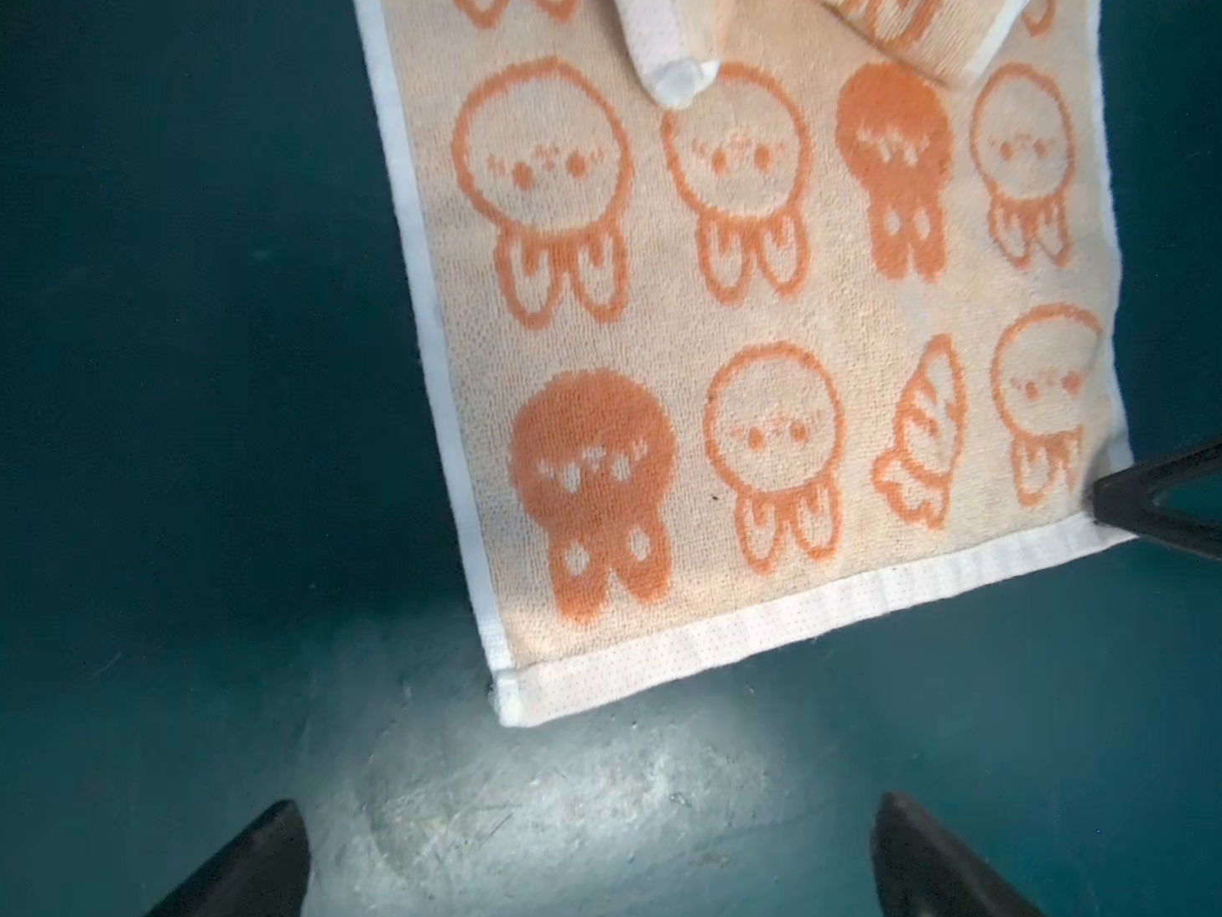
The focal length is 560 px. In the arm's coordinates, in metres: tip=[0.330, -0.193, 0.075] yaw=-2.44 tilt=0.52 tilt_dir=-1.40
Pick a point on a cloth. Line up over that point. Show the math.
Cloth: at (767, 308)
Going straight down, the gripper lands at: (519, 658)
Offset right in the picture ≈ 0.076 m
Offset up in the picture ≈ 0.094 m
Picture right, in the arm's axes = (cos(yaw), sin(yaw)) = (cos(-2.44), sin(-2.44)) = (-0.764, -0.645)
Picture up, in the arm's axes = (-sin(yaw), cos(yaw)) = (0.645, -0.764)
Move = offset right × picture right + offset up × picture up = 0.076 × (-0.764, -0.645) + 0.094 × (0.645, -0.764) = (0.003, -0.121) m
New position = tip + move = (0.330, -0.193) + (0.003, -0.121) = (0.333, -0.314) m
Distance to move = √(0.003² + (-0.121)²) = 0.121 m
Lined up before moving (within 0.02 m)? 0.121 ≥ 0.02, so no
